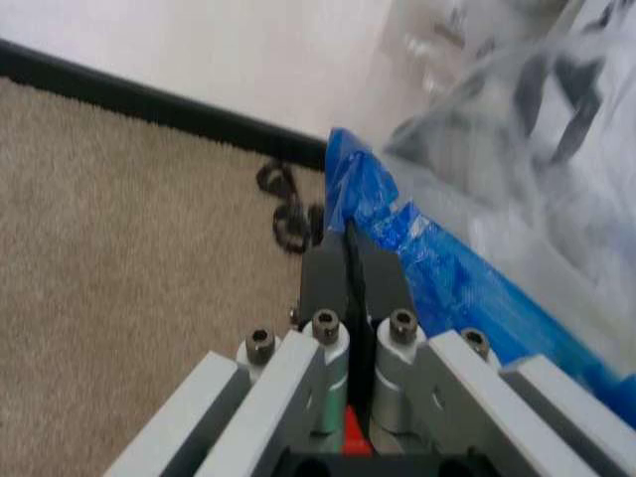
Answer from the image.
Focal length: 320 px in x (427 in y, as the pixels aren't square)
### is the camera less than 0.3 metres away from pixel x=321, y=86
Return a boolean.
False

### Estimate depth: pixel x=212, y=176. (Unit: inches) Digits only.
19.0

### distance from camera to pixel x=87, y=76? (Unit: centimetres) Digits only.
44.7

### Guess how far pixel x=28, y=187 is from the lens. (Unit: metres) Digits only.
0.407

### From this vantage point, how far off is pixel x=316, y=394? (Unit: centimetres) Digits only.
7.9

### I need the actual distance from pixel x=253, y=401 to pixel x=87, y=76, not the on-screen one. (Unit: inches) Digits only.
20.9

